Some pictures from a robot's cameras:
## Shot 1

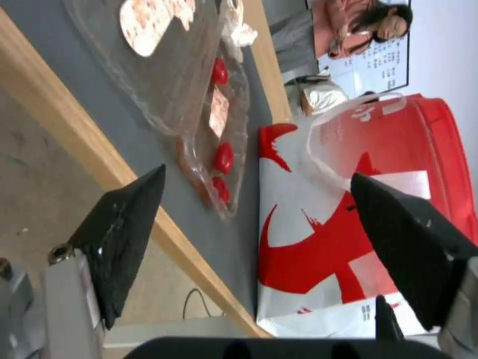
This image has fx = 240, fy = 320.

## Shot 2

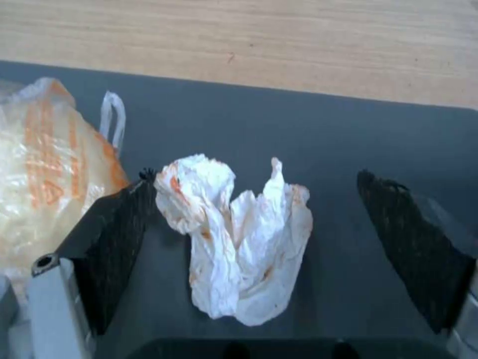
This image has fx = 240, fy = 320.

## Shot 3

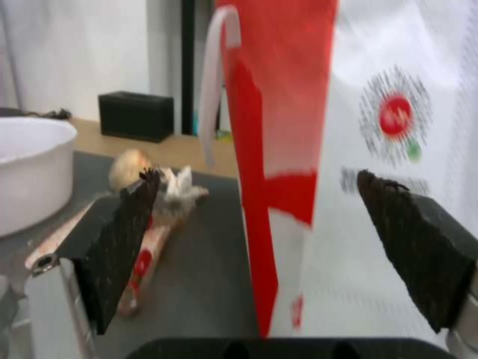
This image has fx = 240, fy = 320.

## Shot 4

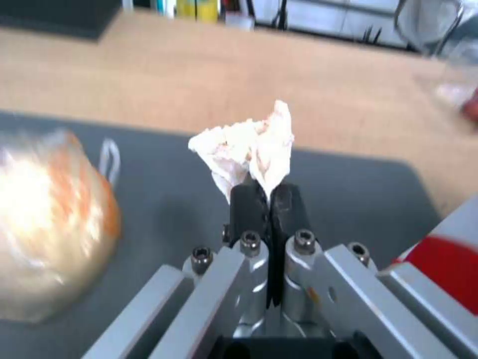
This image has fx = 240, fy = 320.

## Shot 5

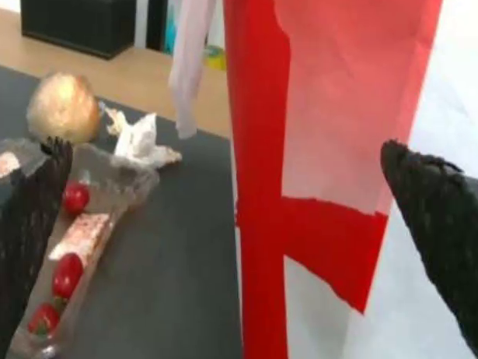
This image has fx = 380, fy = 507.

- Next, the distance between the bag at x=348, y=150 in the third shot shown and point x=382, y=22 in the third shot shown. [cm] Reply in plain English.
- The distance from the bag at x=348, y=150 in the third shot shown to point x=382, y=22 in the third shot shown is 6.4 centimeters.
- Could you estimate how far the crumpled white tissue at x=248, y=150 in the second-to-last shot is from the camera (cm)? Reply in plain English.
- Measured from the camera, the crumpled white tissue at x=248, y=150 in the second-to-last shot is 13.5 centimeters away.
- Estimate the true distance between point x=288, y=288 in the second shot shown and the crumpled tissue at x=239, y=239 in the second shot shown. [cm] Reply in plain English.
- The 3D distance between point x=288, y=288 in the second shot shown and the crumpled tissue at x=239, y=239 in the second shot shown comes to 3.2 centimeters.
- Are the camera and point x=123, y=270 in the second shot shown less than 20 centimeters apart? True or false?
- true
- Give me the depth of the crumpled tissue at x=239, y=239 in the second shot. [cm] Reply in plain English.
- The depth of the crumpled tissue at x=239, y=239 in the second shot is 11.9 centimeters.
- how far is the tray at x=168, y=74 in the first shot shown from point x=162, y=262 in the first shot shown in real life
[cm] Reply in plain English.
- Point x=162, y=262 in the first shot shown and the tray at x=168, y=74 in the first shot shown sit about 103.2 centimeters from each other.
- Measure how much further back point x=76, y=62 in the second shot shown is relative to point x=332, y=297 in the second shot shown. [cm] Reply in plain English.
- Seen from the camera, point x=76, y=62 in the second shot shown lies further off than point x=332, y=297 in the second shot shown by about 7.0 centimeters.
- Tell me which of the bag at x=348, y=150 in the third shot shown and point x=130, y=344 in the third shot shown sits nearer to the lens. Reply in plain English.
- Looking at the bag at x=348, y=150 in the third shot shown and point x=130, y=344 in the third shot shown, what sits nearer the lens is the bag at x=348, y=150 in the third shot shown.
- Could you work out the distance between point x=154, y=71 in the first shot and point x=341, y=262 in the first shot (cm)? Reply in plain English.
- The Euclidean distance from point x=154, y=71 in the first shot to point x=341, y=262 in the first shot measures 28.1 centimeters.
